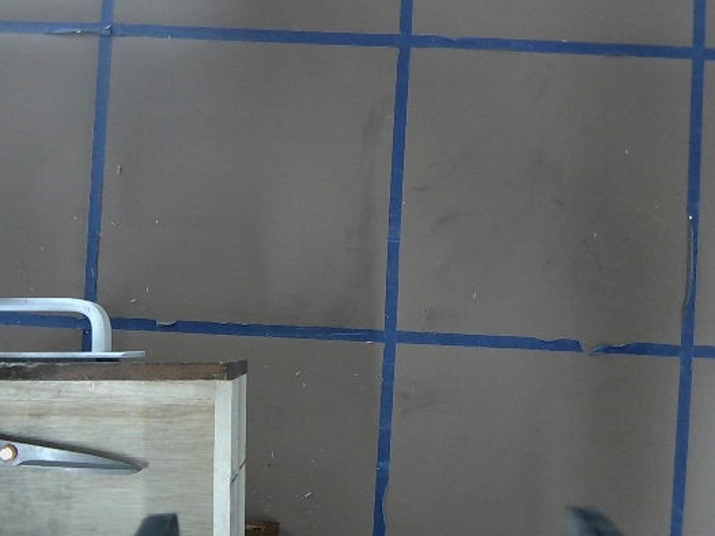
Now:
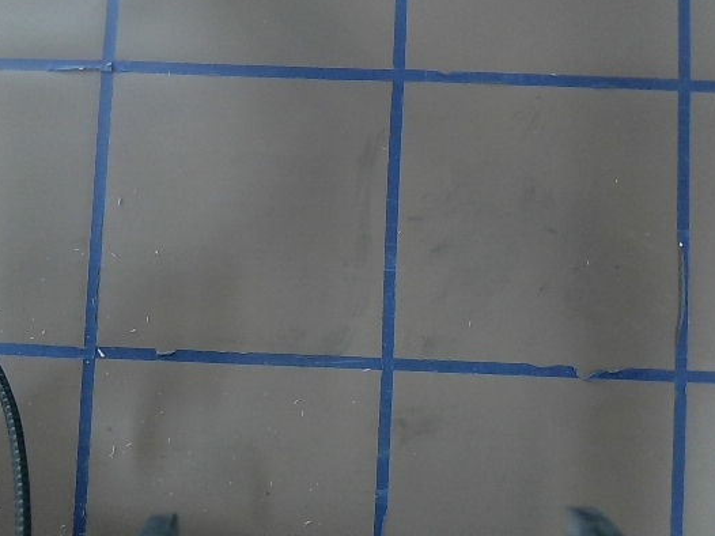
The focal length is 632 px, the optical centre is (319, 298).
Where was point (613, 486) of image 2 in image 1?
[616, 461]
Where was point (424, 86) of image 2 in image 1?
[432, 52]
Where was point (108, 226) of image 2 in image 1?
[107, 194]
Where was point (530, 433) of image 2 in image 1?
[533, 407]
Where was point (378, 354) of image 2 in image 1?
[381, 327]
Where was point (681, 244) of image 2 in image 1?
[691, 217]
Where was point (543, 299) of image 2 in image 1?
[549, 272]
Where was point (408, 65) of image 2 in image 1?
[415, 31]
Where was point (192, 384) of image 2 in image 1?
[192, 355]
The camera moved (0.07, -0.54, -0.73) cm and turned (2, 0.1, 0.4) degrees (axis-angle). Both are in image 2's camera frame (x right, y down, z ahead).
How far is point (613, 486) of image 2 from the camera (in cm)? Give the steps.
In image 1: (616, 461)
Lens distortion: small
With the camera's turn undone = (616, 461) rotated by (-2, -0.1, -0.4) degrees = (619, 483)
Disparity in x = 619 − 613 = 6 px, too small to triangulate
Depth by eye ≈ 50.8 cm
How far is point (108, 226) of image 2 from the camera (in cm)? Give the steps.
In image 1: (107, 194)
Lens distortion: small
With the camera's turn undone = (107, 194) rotated by (-2, -0.1, -0.4) degrees = (106, 218)
Disparity in y = 218 − 226 = -8 px, too small to triangulate
Depth by eye ≈ 52.1 cm
